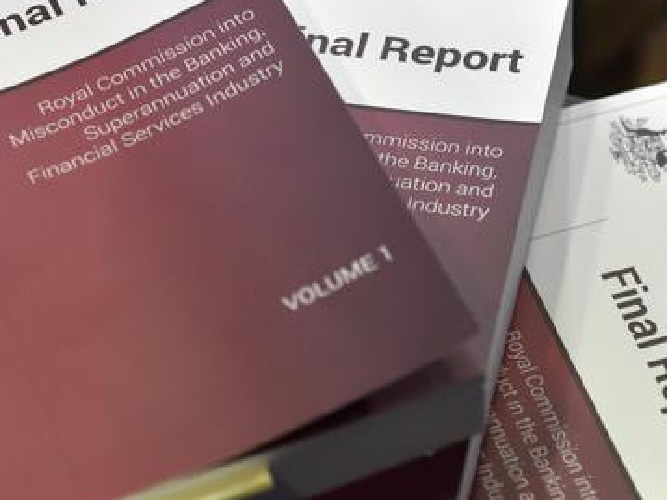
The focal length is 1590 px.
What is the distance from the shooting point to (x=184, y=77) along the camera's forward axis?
626 millimetres

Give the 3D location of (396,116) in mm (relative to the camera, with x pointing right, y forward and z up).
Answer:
(27, 675, 57)

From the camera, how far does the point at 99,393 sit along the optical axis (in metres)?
0.55

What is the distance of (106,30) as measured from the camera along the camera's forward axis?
2.11ft

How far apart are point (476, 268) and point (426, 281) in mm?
57

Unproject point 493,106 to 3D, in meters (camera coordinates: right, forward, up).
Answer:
(0.07, 0.67, 0.06)

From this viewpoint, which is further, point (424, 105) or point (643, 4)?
point (643, 4)

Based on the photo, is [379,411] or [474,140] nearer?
[379,411]

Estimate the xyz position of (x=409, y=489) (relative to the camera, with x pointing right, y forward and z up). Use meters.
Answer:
(0.03, 0.58, -0.09)

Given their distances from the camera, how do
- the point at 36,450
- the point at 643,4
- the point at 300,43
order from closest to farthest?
the point at 36,450 → the point at 300,43 → the point at 643,4

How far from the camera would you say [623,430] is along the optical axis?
64cm

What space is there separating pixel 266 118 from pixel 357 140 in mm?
36

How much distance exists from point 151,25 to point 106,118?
0.05 metres

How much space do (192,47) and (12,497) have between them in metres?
0.20

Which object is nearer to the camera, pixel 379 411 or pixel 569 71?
pixel 379 411

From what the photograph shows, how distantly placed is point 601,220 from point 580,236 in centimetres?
1

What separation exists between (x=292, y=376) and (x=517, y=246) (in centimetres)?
14

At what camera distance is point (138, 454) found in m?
0.53

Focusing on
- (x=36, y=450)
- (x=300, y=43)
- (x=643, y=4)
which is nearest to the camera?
(x=36, y=450)

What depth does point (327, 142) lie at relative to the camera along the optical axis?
2.00ft

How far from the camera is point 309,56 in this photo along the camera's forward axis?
0.63 m

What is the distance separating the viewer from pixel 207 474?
1.75 feet

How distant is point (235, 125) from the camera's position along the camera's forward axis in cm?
61
